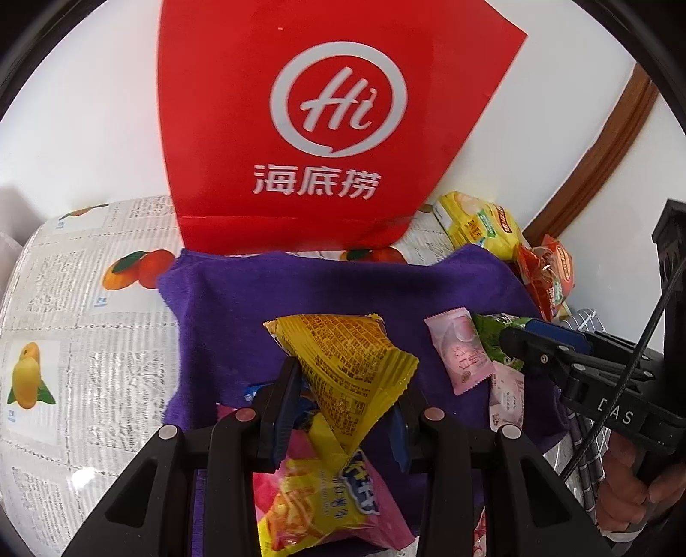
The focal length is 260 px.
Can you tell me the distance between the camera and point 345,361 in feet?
0.311

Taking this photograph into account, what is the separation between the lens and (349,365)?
9.3cm

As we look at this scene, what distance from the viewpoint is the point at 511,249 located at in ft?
1.106

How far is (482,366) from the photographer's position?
0.212 metres

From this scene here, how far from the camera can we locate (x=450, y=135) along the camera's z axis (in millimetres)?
161

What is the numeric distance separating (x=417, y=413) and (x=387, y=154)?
17.0 cm

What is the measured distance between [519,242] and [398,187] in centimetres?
25.4

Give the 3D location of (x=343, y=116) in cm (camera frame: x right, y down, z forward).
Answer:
(0.3, -11.4, 13.6)

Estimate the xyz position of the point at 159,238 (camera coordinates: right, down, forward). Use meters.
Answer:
(-0.186, -0.062, 0.222)

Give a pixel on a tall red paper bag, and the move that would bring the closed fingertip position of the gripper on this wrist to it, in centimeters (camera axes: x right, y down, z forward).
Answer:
(326,115), offset (-0.7, -14.7, 0.3)

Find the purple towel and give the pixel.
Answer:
[300,300]

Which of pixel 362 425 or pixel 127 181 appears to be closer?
pixel 362 425

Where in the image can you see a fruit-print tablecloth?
(77, 308)

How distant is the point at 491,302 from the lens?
262 mm

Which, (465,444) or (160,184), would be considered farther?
(160,184)

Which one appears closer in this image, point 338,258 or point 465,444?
point 465,444

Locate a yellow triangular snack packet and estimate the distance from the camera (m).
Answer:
(343, 364), 0.095 m

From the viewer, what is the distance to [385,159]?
6.88 inches

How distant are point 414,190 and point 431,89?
9.7 cm

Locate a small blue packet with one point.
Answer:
(251,391)

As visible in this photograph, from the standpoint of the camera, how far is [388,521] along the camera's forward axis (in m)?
0.102

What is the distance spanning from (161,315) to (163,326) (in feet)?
0.033

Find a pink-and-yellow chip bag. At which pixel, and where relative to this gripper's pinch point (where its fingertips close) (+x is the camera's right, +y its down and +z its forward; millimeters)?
(317,497), offset (-9, 50, -42)
